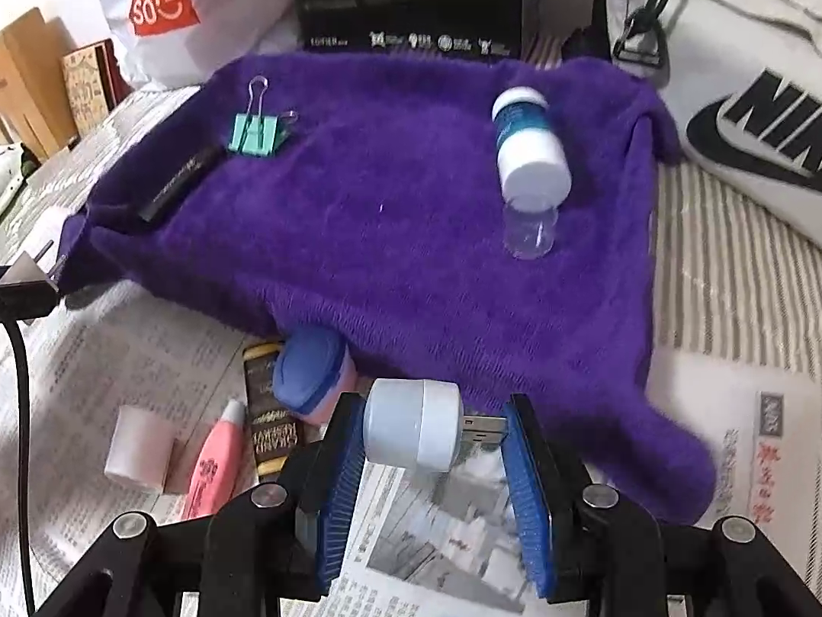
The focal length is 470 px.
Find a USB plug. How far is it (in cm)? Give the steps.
Location: (416, 424)
Endpoints: (429, 472), (439, 381)
Size in pixels = √((439 - 429)² + (472 - 381)²) = 92 px
Real size ≈ 2.3 cm
Depth = focal length × real size / size in pixels = 470 × 2.3 / 92 = 11.8 cm
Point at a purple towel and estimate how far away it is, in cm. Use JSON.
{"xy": [393, 242], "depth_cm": 24.1}
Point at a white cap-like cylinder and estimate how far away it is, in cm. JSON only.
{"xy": [142, 449], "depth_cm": 16.0}
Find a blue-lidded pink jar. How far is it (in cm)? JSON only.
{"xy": [311, 371], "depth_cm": 16.5}
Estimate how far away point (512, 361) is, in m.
0.158
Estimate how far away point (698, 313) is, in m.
0.206
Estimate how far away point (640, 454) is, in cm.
14.3
